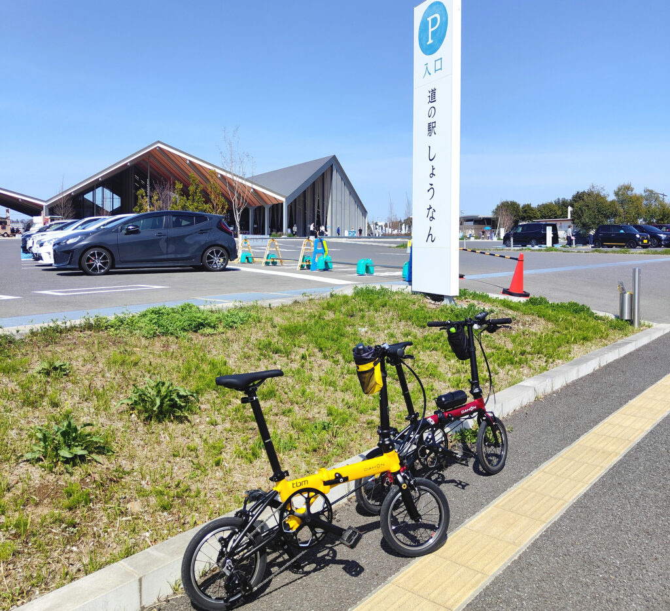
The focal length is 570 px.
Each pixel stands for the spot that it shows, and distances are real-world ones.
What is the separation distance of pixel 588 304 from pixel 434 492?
10.1 meters

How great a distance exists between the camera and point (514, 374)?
6.73 m

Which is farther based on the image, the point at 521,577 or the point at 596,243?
the point at 596,243

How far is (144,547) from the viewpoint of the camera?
3.07 m

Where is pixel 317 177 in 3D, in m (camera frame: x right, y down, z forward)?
(-1.77, -13.08, 58.41)

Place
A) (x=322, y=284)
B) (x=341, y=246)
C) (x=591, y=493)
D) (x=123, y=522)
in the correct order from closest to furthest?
(x=123, y=522) < (x=591, y=493) < (x=322, y=284) < (x=341, y=246)

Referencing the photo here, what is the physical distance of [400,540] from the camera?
124 inches

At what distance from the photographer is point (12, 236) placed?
2445 inches

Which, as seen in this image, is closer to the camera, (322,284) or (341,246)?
(322,284)

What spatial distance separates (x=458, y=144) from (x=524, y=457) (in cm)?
555

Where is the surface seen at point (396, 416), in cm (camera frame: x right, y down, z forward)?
(55, 100, 518)

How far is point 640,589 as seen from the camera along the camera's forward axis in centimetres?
279

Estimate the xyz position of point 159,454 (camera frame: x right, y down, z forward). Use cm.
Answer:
(-120, 103, 394)

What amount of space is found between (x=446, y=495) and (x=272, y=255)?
1679cm

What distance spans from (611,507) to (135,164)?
50.2 metres

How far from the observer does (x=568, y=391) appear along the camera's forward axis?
648cm

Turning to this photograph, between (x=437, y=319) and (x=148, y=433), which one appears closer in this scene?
(x=148, y=433)

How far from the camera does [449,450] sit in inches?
159

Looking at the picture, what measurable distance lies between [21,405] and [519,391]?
15.1ft

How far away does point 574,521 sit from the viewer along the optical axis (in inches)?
137

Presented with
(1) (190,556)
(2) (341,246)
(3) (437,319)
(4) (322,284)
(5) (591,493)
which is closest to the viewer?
(1) (190,556)

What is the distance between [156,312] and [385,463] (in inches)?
162

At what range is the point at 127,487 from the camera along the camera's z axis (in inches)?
138
